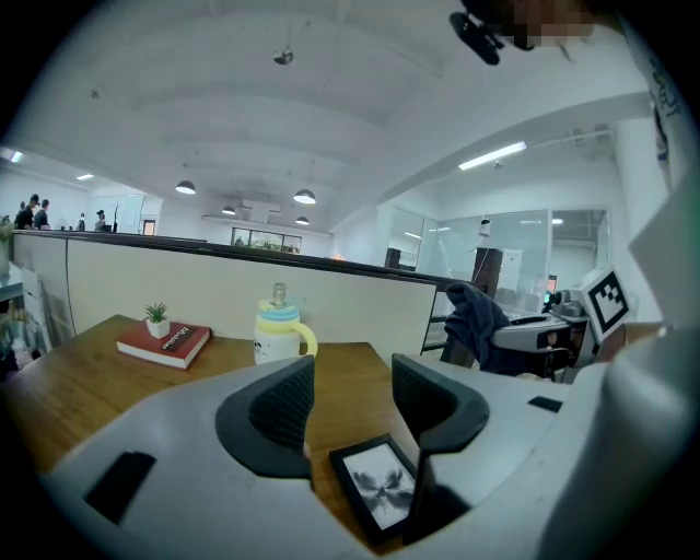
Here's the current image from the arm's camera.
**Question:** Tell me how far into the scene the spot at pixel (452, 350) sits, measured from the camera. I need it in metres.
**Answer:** 0.92

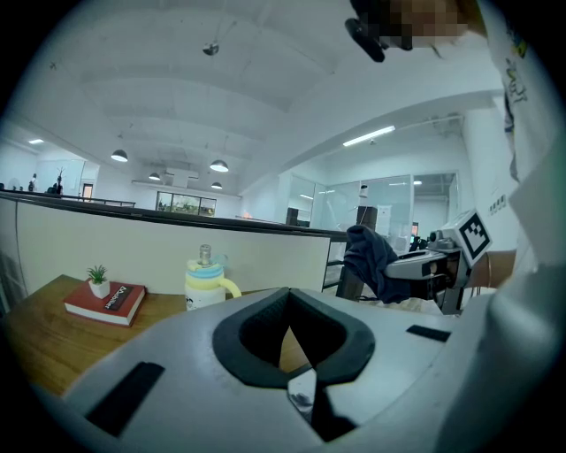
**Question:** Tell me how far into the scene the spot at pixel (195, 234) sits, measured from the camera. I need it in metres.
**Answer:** 0.40

